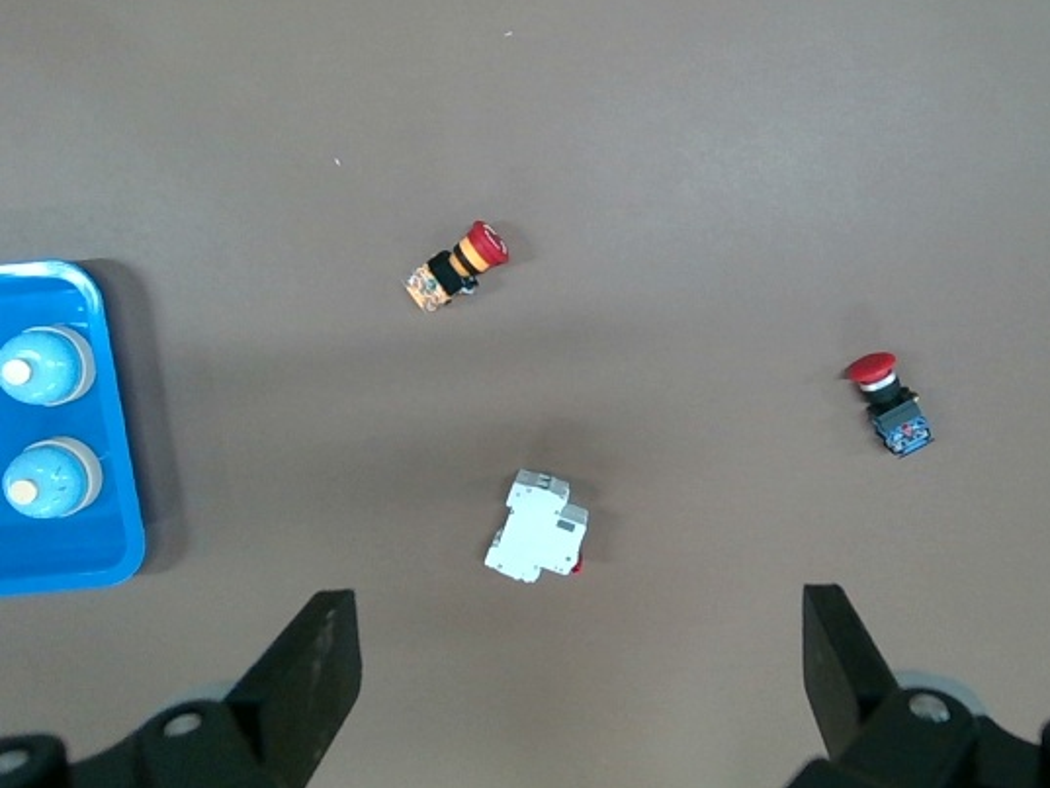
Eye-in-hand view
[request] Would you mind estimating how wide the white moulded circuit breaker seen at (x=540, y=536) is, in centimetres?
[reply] 6.0
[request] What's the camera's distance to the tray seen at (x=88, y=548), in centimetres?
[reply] 62.4
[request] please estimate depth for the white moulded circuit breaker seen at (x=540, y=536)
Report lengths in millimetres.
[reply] 591
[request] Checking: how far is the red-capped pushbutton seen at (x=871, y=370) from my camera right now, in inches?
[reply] 22.8
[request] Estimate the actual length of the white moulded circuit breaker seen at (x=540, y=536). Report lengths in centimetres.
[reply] 8.5
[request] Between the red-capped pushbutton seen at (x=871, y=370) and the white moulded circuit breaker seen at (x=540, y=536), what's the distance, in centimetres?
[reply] 28.6
